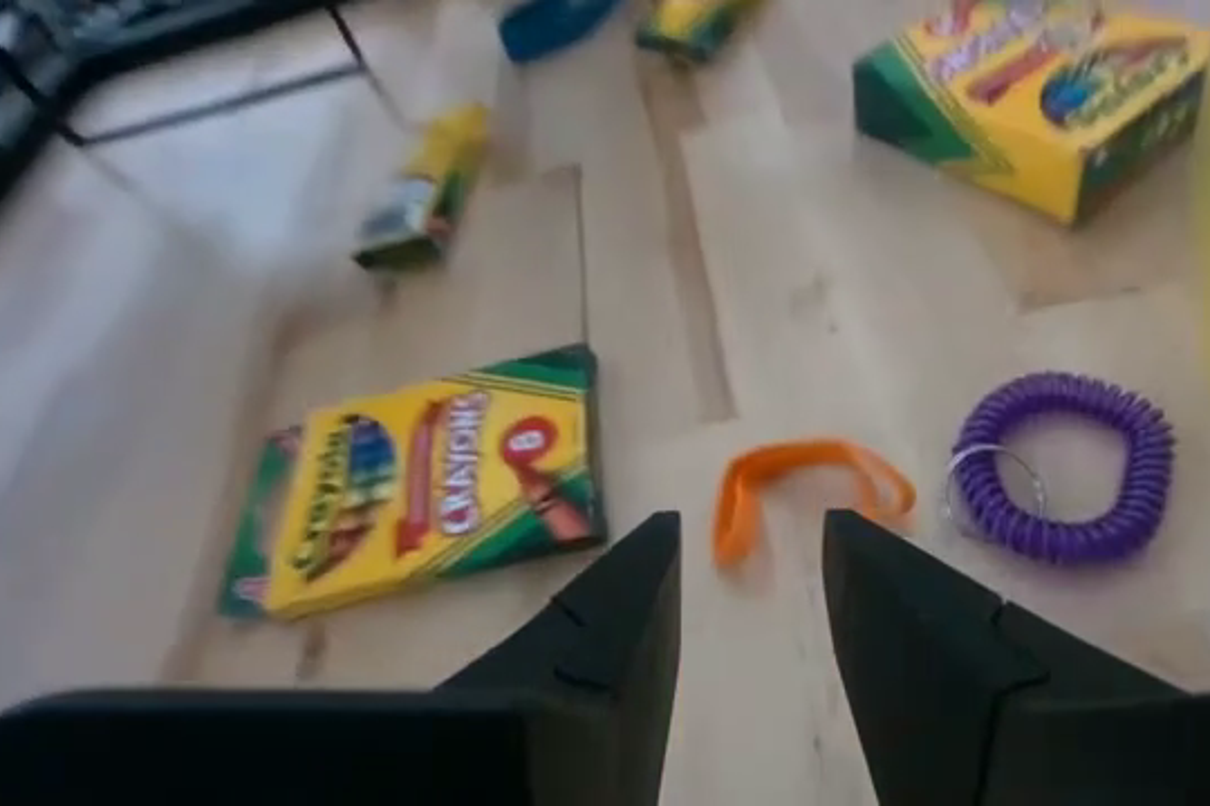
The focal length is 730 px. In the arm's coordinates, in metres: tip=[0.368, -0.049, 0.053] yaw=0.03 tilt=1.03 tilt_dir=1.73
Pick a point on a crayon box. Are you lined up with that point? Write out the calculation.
Crayon box: pixel (422, 475)
Going straight down, the gripper lands at: (803, 682)
Offset right in the image ≈ -0.104 m
Offset up in the image ≈ 0.063 m
Image right, in the arm's axes = (cos(yaw), sin(yaw)) = (cos(0.03), sin(0.03)) = (1.000, 0.030)
Image up, in the arm's axes = (-sin(yaw), cos(yaw)) = (-0.030, 1.000)
Move = offset right × image right + offset up × image up = -0.104 × (1.000, 0.030) + 0.063 × (-0.030, 1.000) = (-0.106, 0.060) m
Goal = tip + move = (0.368, -0.049) + (-0.106, 0.060) = (0.262, 0.011) m
Length of the move = √((-0.106)² + 0.060²) = 0.122 m
Lined up (within 0.02 m)? 0.122 ≥ 0.02, so no
